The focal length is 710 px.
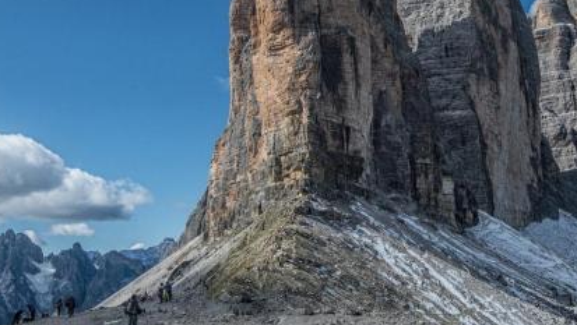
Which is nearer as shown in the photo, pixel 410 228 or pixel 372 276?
pixel 372 276

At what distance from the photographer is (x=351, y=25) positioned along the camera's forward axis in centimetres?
6051

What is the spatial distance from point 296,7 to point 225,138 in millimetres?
17596

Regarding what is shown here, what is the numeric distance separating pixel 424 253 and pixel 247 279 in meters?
14.7

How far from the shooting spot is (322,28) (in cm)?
5976

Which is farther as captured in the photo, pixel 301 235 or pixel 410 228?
pixel 410 228

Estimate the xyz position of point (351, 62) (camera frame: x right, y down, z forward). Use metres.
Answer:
(5.38, -8.49, 59.81)

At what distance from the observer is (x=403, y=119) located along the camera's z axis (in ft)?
223

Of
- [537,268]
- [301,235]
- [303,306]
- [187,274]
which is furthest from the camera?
[537,268]

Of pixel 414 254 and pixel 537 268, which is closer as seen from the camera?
pixel 414 254

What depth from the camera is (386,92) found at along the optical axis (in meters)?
66.2

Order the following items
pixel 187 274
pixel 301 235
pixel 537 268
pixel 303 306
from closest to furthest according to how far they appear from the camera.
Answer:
pixel 303 306
pixel 301 235
pixel 187 274
pixel 537 268

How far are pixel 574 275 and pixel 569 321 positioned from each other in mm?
25220

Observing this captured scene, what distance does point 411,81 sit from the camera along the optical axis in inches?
2870

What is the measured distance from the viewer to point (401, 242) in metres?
49.2

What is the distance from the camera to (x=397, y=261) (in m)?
44.9

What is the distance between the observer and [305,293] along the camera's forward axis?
36787 mm

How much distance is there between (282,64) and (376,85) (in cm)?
1077

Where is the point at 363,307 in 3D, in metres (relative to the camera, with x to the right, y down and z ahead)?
(3.84, 7.17, 35.65)

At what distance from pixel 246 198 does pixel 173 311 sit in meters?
22.6

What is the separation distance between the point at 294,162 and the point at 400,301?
1975cm

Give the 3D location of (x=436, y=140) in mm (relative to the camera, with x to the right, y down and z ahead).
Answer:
(15173, -2243, 71481)

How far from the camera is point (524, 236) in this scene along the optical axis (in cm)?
7688
